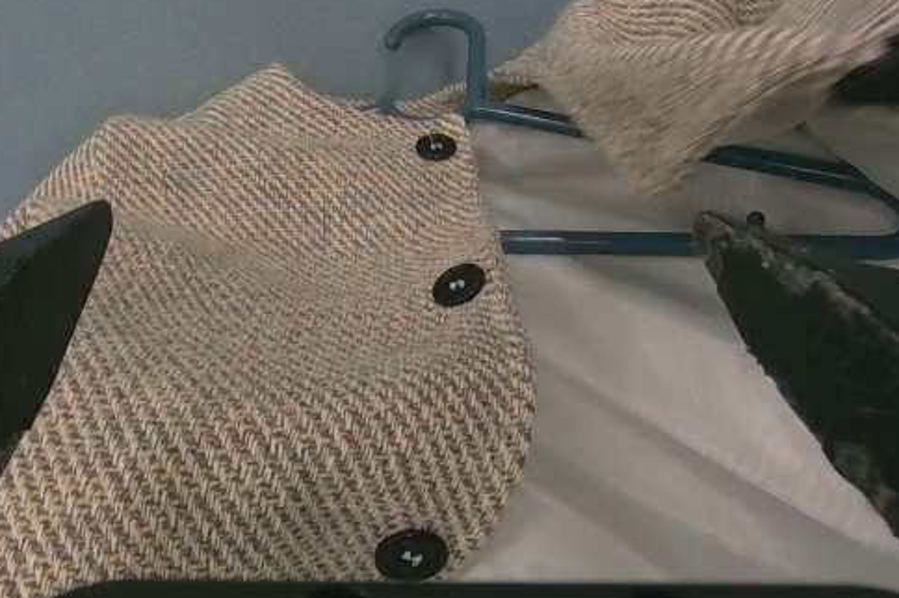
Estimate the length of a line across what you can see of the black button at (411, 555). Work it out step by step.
Physical size ≈ 1.8 cm
Endpoints: (376, 555), (446, 555)
Size in the image = 446 - 376 = 70 px
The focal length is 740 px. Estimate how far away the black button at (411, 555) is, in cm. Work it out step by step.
Distance = focal length * physical size / size in the image = 740 * 1.8 / 70 = 19.0 cm
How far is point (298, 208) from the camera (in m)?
0.29
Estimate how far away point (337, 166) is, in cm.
29.9
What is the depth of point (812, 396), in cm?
9.7
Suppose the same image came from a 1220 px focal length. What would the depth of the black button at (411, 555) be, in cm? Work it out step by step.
Distance = focal length * physical size / size in the image = 1220 * 1.8 / 70 = 31.4 cm
